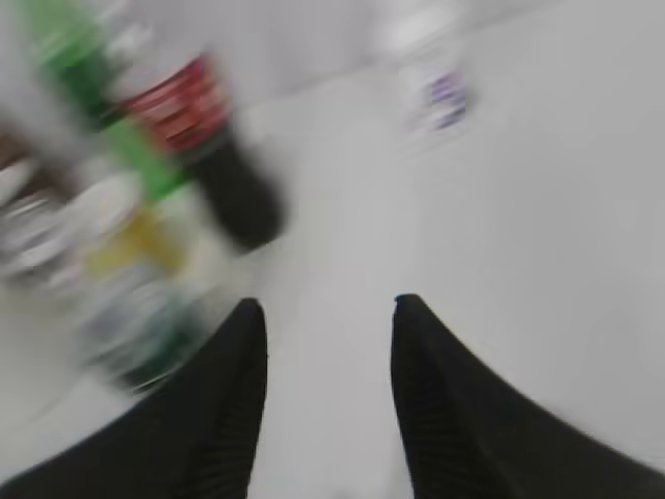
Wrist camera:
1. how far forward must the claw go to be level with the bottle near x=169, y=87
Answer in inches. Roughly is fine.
8
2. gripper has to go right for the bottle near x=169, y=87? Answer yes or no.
No
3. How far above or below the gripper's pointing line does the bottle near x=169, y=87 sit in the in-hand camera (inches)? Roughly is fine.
1 up
